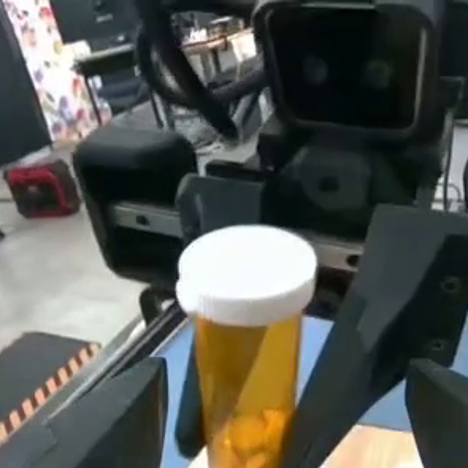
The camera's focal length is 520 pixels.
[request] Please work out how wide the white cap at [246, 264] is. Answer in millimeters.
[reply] 26 millimeters
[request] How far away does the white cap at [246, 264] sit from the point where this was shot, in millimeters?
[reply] 102 millimeters
